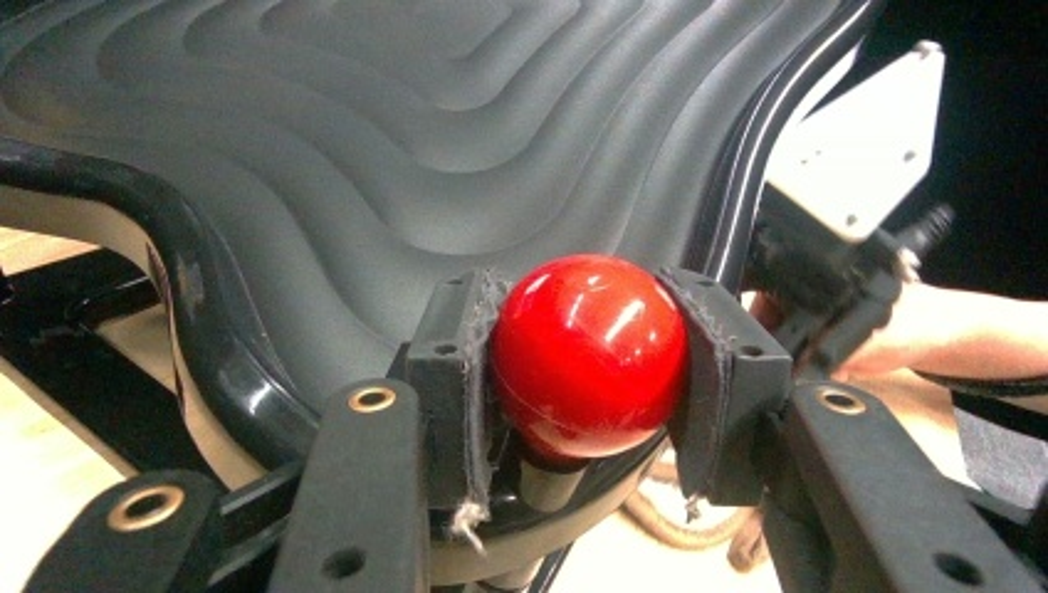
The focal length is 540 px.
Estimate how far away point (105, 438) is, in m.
0.20
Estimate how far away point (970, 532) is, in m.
0.05
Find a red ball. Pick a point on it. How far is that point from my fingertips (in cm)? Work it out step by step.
Where the fingertips would meet: pixel (569, 332), depth ~ 11.4 cm
Red ball: pixel (587, 334), depth ~ 8.1 cm
Forward = object depth - fingertip depth = 8.1 - 11.4 = -3.3 cm
Right of the fingertips ~ 0.0 cm
Down from the fingertips ~ -0.2 cm
Distance = sqrt(forward**2 + right**2 + down**2) = sqrt((-3.3)**2 + 0.0**2 + (-0.2)**2) = 3.3 cm
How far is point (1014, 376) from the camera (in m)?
0.31
